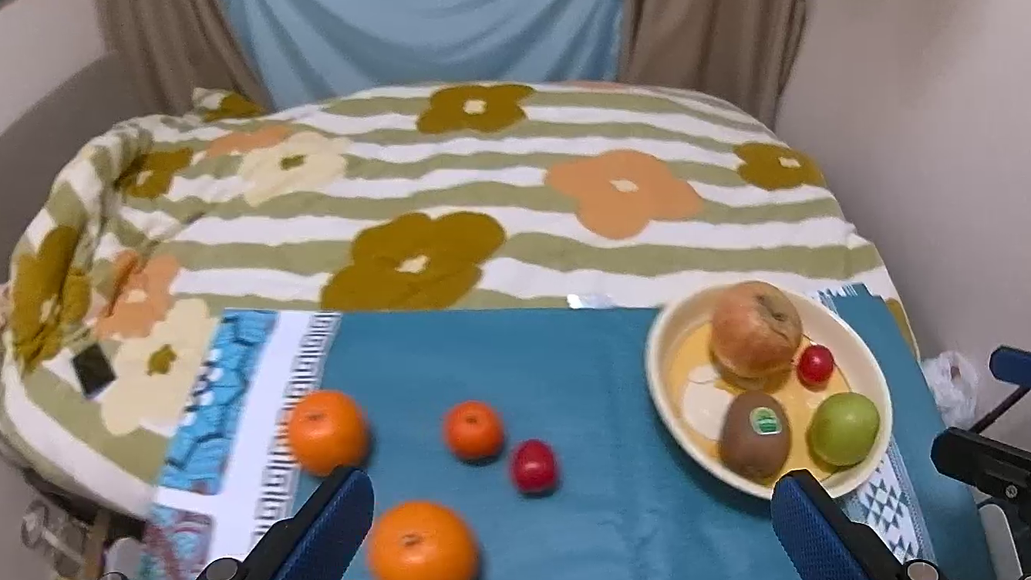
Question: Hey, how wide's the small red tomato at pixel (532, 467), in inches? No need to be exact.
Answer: roughly 1 in

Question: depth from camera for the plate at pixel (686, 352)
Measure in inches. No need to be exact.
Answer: About 14 in.

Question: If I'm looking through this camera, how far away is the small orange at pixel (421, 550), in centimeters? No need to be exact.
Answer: Maybe 22 cm.

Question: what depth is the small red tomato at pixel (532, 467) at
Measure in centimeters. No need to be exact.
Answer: I'd estimate 28 cm.

